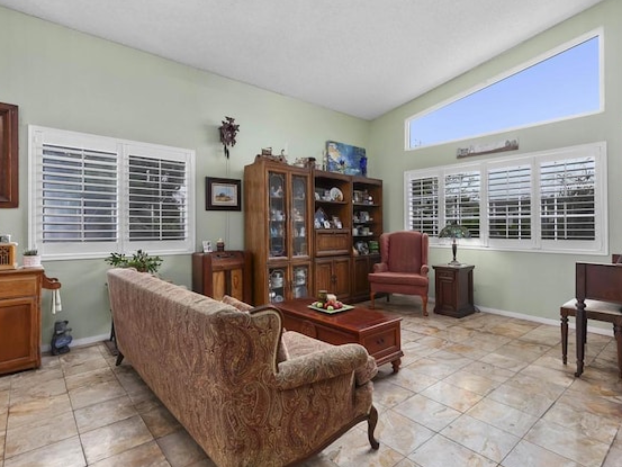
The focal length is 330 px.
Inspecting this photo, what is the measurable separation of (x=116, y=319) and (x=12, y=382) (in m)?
0.95

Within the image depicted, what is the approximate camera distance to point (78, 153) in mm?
3462

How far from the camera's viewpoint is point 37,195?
325 cm

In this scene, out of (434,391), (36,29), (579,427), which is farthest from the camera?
(36,29)

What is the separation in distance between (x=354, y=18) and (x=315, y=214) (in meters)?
2.58

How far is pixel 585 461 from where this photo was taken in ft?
6.19

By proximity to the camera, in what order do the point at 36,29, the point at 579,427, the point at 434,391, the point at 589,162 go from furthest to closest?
the point at 589,162
the point at 36,29
the point at 434,391
the point at 579,427

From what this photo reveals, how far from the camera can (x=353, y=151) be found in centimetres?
630

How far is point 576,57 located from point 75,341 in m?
6.86

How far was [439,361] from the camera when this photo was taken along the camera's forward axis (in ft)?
10.7

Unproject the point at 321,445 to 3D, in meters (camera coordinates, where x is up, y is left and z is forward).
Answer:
(-1.08, -0.05, 1.71)

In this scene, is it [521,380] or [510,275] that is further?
[510,275]

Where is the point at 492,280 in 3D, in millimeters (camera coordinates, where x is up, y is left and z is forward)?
(-701, -2666, 5087)

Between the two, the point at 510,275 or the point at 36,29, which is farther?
the point at 510,275

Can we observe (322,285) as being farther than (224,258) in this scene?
Yes

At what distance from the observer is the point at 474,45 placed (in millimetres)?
4510

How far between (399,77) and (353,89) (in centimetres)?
70

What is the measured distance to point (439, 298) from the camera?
197 inches

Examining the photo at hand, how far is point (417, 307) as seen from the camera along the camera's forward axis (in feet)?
17.6

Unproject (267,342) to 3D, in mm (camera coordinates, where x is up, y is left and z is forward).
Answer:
(-465, 189, 1410)

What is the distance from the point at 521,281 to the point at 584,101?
2.40 metres

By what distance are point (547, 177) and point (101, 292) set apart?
5.70m

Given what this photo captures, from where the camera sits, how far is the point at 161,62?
4.02m
